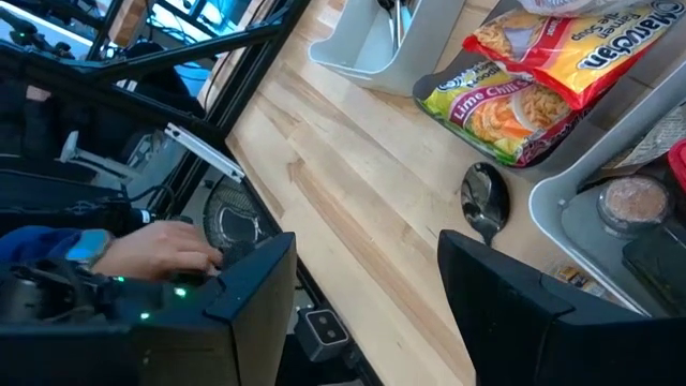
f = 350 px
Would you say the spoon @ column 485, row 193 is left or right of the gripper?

right

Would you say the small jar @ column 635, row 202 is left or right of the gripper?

right

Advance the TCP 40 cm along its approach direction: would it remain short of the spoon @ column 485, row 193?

no

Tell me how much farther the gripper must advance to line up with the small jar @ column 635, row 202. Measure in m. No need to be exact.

around 0.11 m

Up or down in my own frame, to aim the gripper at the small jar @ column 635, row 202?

down

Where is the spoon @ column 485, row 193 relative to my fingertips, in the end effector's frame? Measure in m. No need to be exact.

right: 0.12 m; down: 0.06 m; forward: 0.20 m

